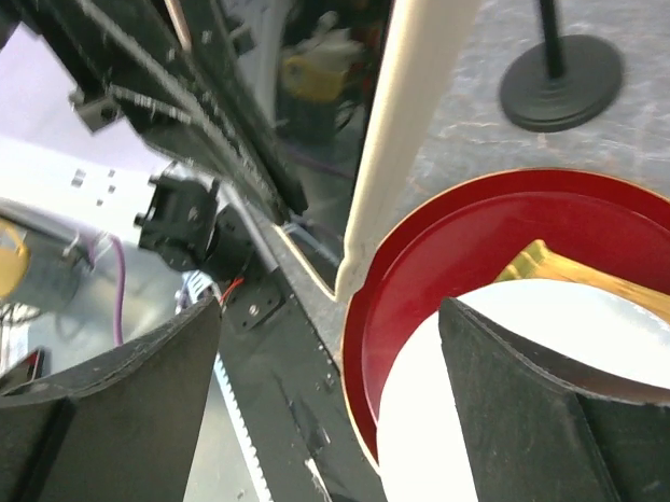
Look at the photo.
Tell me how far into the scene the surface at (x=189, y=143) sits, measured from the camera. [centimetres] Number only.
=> 15.3
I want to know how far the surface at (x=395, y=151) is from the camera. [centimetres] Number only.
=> 6.5
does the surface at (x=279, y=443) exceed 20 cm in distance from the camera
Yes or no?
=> Yes
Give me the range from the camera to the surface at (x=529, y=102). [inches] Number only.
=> 16.4
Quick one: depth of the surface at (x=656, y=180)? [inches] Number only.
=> 13.4
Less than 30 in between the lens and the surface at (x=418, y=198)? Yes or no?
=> Yes
